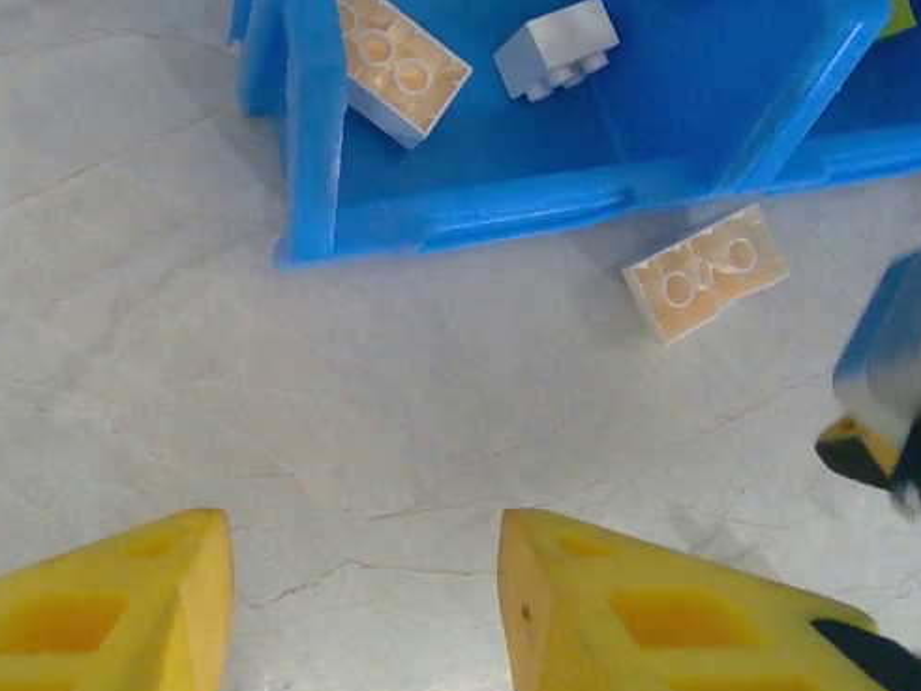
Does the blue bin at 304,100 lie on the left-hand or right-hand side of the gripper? left
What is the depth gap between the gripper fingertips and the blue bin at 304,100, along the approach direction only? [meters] 0.094 m
